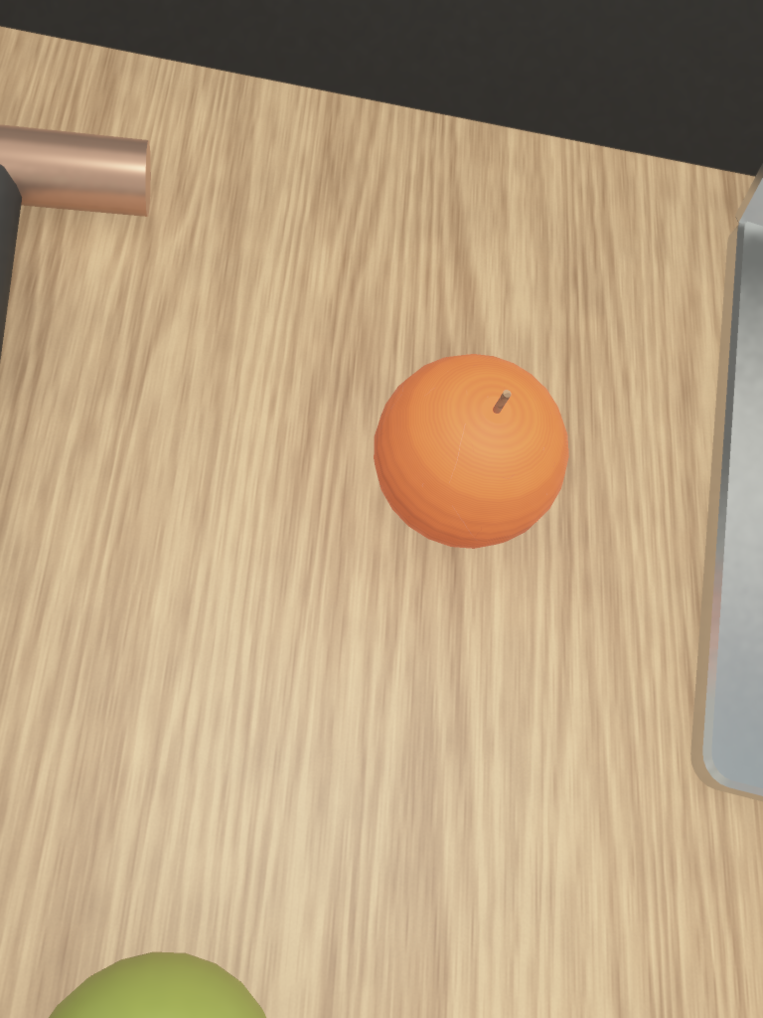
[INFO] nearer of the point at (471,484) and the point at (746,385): the point at (471,484)
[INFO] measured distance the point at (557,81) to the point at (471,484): 55.1 centimeters
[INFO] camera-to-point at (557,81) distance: 70.8 centimeters
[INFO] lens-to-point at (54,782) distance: 26.9 centimeters
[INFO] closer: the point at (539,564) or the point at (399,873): the point at (399,873)
